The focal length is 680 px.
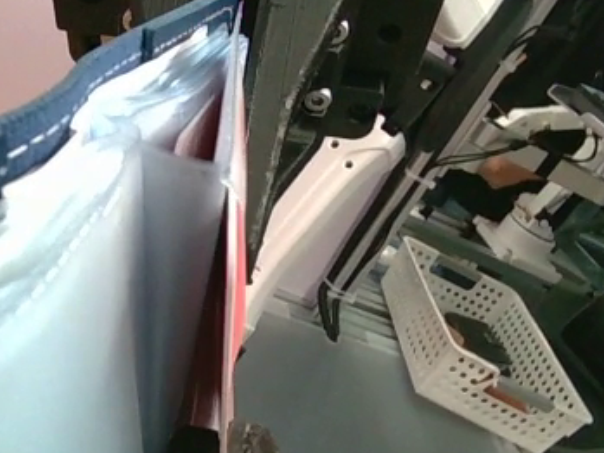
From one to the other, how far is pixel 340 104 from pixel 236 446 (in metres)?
0.126

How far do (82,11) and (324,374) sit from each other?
2.136ft

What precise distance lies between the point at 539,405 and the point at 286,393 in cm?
31.9

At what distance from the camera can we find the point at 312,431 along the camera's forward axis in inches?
26.98

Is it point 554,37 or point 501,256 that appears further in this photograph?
point 501,256

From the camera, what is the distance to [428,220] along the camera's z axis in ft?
4.574

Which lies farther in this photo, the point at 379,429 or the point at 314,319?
the point at 314,319

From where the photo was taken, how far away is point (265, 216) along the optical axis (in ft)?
0.437

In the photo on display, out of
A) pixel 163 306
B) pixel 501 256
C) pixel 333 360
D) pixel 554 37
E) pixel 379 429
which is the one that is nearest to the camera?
pixel 163 306

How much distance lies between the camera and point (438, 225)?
4.572 feet

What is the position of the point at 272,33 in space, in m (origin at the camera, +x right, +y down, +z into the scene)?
(-0.006, -0.039, 0.136)

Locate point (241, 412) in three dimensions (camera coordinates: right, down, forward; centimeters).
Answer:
(-5.9, 17.9, 65.3)

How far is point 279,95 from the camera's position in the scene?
0.133 metres

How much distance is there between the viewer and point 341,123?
0.649 ft

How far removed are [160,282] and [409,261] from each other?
0.929m

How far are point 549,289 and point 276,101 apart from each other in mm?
1423

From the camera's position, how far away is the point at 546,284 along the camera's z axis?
1.435 m

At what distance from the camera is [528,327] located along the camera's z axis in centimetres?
102.3

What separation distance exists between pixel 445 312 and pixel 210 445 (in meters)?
0.999

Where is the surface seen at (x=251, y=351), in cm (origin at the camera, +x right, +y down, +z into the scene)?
(-5.6, 13.7, 74.0)

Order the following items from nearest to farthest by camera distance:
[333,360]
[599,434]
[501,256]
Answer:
[333,360], [501,256], [599,434]

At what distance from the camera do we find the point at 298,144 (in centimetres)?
17.9

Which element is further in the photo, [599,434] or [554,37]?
[599,434]
